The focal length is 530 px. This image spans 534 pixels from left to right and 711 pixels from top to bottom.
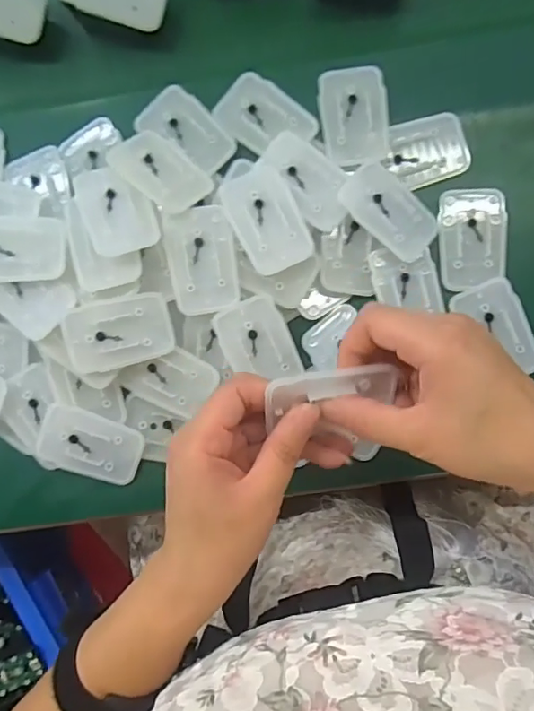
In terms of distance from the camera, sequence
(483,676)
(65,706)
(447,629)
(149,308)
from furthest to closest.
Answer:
(149,308) → (65,706) → (447,629) → (483,676)

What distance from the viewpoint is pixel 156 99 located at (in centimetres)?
38.2

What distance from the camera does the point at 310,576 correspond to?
13.73 inches

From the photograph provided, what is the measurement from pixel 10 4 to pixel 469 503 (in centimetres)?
51.8

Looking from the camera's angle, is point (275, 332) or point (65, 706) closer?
point (65, 706)

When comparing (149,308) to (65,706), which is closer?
(65,706)

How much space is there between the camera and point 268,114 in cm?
37.3

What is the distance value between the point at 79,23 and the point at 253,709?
451 mm

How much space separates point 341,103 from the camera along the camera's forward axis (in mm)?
369

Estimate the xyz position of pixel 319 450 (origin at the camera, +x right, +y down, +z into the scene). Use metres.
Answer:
(0.028, 0.051, 0.281)

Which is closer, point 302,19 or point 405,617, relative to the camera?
point 405,617

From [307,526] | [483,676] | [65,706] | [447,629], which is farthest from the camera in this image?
[307,526]

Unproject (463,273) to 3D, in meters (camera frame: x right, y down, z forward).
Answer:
(0.136, -0.056, 0.362)

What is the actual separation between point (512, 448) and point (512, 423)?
0.011m

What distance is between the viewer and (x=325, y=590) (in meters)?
0.335

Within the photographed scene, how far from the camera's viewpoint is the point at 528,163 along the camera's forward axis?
36.3 centimetres

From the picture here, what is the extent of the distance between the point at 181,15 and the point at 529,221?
292mm

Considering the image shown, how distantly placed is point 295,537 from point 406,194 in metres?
0.261

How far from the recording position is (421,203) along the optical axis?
0.366 metres

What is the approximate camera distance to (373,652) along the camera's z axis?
211 millimetres

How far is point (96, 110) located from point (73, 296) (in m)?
0.141

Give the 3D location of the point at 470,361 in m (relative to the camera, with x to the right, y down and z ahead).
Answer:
(0.088, 0.003, 0.226)

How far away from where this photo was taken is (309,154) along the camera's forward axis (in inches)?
14.28
